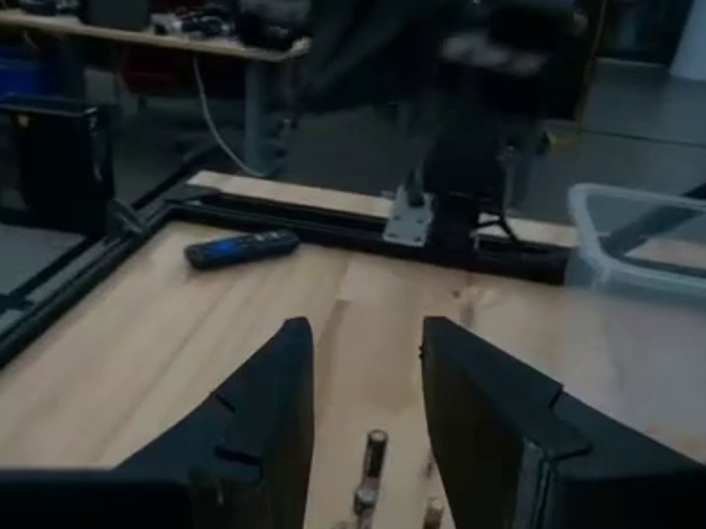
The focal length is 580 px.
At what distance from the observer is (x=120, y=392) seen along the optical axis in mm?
469

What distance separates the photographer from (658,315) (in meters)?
0.448

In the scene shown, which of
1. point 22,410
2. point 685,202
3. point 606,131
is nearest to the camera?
point 22,410

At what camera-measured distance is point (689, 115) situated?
4.492 metres

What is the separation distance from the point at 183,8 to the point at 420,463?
10.598ft

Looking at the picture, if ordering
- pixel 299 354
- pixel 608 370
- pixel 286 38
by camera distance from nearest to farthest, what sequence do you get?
pixel 299 354 < pixel 286 38 < pixel 608 370

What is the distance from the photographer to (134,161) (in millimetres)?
3098

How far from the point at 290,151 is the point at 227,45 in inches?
40.64

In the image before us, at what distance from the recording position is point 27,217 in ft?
7.924

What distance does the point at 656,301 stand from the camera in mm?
440

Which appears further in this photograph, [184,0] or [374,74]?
[184,0]

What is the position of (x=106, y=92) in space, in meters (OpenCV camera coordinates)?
(-1.546, -1.080, 3.466)

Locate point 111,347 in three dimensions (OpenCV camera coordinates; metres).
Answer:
(-0.223, 0.077, 0.518)

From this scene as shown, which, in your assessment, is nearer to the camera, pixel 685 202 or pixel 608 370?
pixel 608 370

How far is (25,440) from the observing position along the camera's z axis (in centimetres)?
41.3

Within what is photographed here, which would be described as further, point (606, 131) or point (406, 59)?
point (606, 131)

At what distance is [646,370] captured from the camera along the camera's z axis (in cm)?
47.9

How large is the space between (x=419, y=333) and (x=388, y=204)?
0.979 ft

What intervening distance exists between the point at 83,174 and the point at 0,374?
2.069m

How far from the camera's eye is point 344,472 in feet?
1.399

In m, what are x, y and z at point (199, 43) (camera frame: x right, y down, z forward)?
(-0.663, -0.949, 2.408)

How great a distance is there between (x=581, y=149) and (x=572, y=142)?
0.539 feet

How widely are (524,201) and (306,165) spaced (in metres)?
1.163
